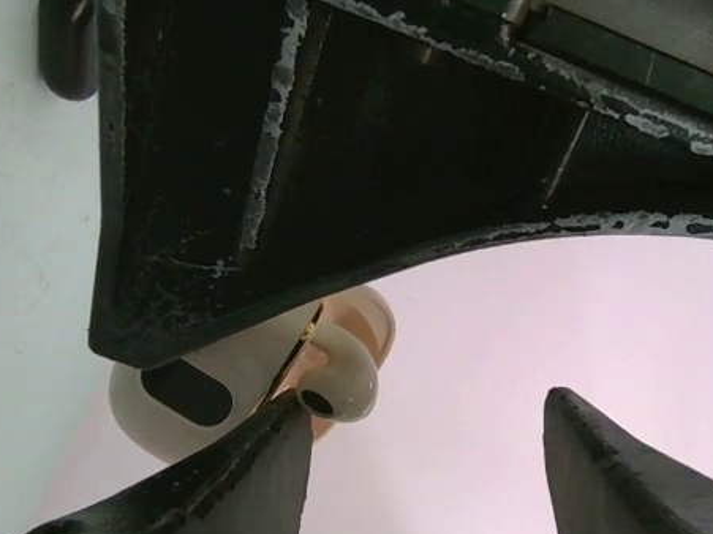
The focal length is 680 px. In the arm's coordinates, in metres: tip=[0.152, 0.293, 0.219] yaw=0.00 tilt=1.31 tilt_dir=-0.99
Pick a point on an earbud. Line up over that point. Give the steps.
Earbud: at (337, 386)
Spot straight below the gripper: (362, 359)
Error right in the image ~ -0.006 m
Error up in the image ~ 0.004 m
Image right, in the arm's axes = (cos(yaw), sin(yaw)) = (cos(0.00), sin(0.00)) = (1.000, 0.000)
Image up, in the arm's axes = (-sin(yaw), cos(yaw)) = (0.000, 1.000)
Move = error right * image right + error up * image up = -0.006 * (1.000, 0.000) + 0.004 * (0.000, 1.000) = (-0.006, 0.004) m
Target = tip + move = (0.152, 0.293) + (-0.006, 0.004) = (0.146, 0.297) m
Distance to move = sqrt((-0.006)**2 + 0.004**2) = 0.007 m
Lined up before moving (within 0.02 m)? 0.007 < 0.02, so yes
